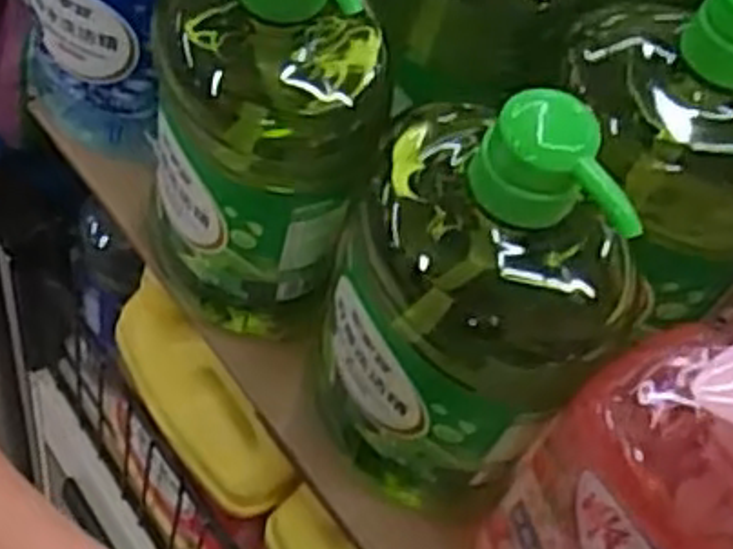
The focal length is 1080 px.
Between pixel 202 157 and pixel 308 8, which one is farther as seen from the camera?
pixel 202 157

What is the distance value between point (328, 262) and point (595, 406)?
0.506 feet

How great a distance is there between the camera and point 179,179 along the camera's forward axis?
1.598ft

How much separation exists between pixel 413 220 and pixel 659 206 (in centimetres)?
9.9

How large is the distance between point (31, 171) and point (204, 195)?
300mm

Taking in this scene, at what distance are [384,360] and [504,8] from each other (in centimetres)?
16.5

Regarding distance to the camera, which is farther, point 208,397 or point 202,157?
point 208,397

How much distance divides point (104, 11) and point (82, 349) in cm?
23.3

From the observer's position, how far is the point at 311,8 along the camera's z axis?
404 mm

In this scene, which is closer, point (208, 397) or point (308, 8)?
point (308, 8)

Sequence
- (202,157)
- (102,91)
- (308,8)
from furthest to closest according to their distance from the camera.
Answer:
(102,91)
(202,157)
(308,8)

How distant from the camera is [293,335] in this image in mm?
565

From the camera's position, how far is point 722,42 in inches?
16.69

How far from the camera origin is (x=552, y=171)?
0.36 metres

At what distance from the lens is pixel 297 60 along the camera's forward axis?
1.392 ft

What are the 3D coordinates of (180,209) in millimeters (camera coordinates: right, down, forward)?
(-88, -30, 504)

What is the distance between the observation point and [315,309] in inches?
21.51

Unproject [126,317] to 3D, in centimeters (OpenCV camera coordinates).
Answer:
(-14.2, 2.6, 63.2)

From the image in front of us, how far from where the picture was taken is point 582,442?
16.10 inches

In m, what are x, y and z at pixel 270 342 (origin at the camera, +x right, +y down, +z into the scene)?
(-0.051, 0.035, 0.567)

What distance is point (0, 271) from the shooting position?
0.68 m

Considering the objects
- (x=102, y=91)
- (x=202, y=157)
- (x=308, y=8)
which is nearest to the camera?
(x=308, y=8)

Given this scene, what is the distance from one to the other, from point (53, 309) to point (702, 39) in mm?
408
